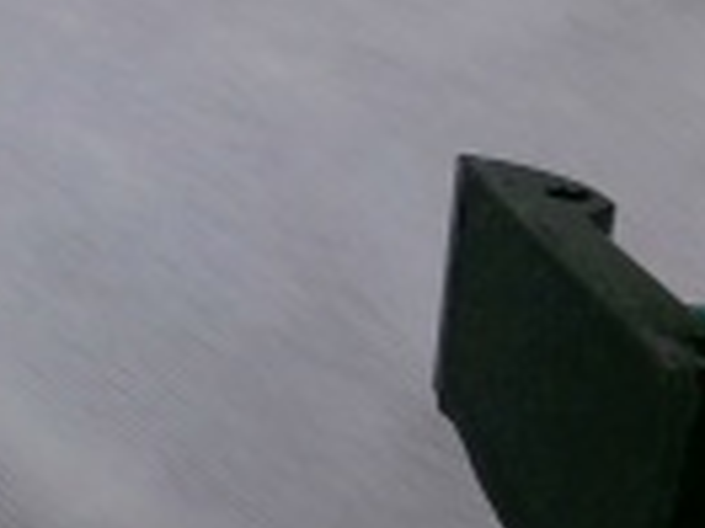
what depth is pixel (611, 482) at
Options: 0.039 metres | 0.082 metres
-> 0.082 metres
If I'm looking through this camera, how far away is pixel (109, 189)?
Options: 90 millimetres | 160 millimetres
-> 160 millimetres
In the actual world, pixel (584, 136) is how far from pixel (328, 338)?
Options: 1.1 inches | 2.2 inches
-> 2.2 inches
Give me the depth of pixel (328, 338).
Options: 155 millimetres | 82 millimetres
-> 155 millimetres
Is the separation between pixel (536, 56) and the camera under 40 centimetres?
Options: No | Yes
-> Yes
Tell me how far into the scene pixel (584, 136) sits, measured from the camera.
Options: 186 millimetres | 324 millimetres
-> 186 millimetres
